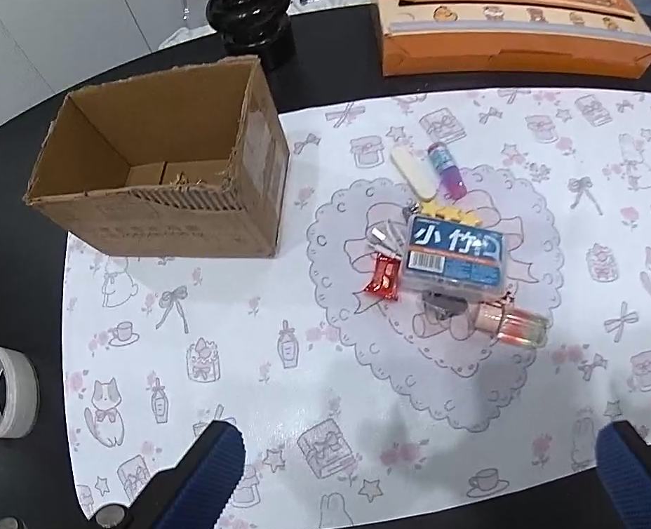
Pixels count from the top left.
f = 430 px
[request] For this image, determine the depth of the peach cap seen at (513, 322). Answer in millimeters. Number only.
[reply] 320
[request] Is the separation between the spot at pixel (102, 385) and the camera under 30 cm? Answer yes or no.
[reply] no
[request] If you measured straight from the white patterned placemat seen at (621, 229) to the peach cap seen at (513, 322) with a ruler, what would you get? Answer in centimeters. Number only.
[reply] 16.7
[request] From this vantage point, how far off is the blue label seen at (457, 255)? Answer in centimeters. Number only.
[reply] 32.0
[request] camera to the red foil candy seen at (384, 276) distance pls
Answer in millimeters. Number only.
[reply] 352
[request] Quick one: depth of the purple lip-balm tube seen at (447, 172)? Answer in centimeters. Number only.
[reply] 37.5
